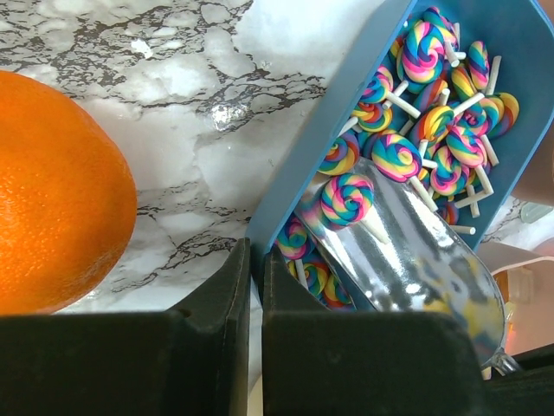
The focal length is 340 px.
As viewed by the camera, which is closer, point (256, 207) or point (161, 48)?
point (161, 48)

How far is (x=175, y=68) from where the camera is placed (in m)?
0.148

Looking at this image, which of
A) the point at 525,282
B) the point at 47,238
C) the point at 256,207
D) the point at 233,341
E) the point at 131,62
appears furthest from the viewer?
the point at 525,282

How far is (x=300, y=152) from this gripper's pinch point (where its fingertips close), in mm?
48

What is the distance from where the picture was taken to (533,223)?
25.3 cm

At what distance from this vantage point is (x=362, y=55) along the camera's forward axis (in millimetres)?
149

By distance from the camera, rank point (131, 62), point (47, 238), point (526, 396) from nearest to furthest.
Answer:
point (47, 238) < point (526, 396) < point (131, 62)

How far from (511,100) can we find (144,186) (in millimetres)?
186

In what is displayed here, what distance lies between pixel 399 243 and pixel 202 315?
0.327ft

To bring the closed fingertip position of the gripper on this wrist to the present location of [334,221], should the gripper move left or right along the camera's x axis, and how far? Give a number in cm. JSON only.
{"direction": "right", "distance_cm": 3.0}

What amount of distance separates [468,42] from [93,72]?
0.177m

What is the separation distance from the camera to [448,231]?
0.490 feet

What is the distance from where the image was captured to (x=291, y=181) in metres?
0.143

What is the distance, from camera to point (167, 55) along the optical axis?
0.146 m

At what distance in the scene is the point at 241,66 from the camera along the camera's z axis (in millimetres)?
157

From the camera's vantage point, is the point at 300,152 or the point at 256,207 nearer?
the point at 300,152

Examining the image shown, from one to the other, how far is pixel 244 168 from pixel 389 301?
0.297 ft

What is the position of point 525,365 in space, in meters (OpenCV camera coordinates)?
(0.095, 0.059, 0.129)

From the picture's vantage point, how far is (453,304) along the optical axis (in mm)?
143

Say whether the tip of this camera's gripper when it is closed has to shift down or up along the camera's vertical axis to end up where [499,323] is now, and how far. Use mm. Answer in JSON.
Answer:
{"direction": "down", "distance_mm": 27}

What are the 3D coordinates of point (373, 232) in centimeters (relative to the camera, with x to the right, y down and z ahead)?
(4.1, 0.9, 14.7)

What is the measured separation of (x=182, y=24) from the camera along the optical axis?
0.477 feet

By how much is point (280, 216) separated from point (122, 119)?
8.0 cm

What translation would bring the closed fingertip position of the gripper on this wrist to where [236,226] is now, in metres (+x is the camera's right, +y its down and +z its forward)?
(-0.015, -0.011, 0.023)

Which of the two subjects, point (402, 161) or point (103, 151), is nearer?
point (103, 151)

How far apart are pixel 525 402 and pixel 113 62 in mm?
201

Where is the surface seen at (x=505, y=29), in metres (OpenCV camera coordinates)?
(0.107, -0.087, 0.159)
